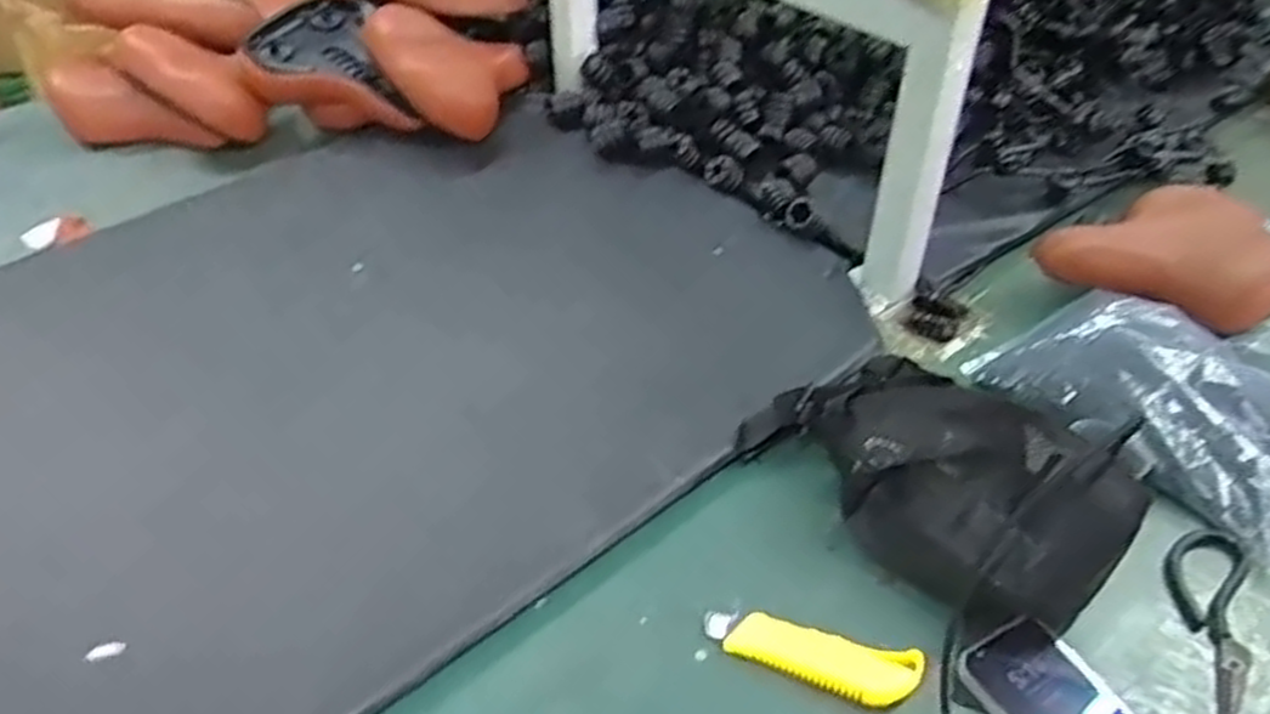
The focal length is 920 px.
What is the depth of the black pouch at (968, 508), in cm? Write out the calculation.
Opposite edges: (740, 423), (1127, 551)
Real span across the line of sight ≈ 31.7 cm
Span in pixels = sqrt((1127 - 740)^2 + (551 - 423)^2) = 408 px
Distance = focal length * real span / span in pixels = 920 * 31.7 / 408 = 71.5 cm
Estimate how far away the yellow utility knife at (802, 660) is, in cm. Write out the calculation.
Opposite edges: (704, 633), (920, 684)
Real span across the line of sight ≈ 15.5 cm
Span in pixels = sqrt((920 - 704)^2 + (684 - 633)^2) = 222 px
Distance = focal length * real span / span in pixels = 920 * 15.5 / 222 = 64.2 cm
